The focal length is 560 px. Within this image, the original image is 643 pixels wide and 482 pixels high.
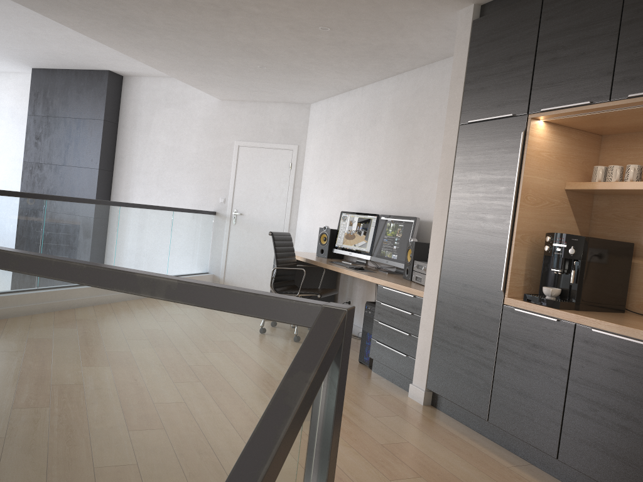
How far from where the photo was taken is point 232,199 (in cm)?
792

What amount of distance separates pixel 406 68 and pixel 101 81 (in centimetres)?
513

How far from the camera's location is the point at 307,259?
225 inches

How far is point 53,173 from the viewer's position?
339 inches

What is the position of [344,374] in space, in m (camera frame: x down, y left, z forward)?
(0.27, -0.05, 1.11)

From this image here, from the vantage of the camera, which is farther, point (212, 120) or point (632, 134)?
point (212, 120)

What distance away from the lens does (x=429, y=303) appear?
12.5 ft

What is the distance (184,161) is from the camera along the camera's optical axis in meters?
8.19

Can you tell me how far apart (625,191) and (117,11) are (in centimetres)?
410

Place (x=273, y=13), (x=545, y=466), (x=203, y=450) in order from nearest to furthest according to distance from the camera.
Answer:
(x=203, y=450), (x=545, y=466), (x=273, y=13)

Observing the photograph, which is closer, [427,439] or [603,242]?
[603,242]

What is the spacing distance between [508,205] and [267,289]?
4.94 meters

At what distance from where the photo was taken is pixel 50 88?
8643 mm

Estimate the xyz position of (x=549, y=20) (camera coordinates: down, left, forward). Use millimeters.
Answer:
(-1222, -1260, 3082)

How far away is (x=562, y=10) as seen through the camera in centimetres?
300

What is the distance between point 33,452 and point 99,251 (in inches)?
191

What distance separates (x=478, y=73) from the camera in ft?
11.7

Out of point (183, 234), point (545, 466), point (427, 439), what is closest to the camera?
point (545, 466)

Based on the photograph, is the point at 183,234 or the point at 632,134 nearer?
the point at 632,134

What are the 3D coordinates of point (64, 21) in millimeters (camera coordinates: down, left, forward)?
(-2021, 2368, 5129)

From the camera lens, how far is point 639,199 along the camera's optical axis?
3.14 m

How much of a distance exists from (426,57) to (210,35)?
6.41ft

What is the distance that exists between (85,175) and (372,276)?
18.6ft
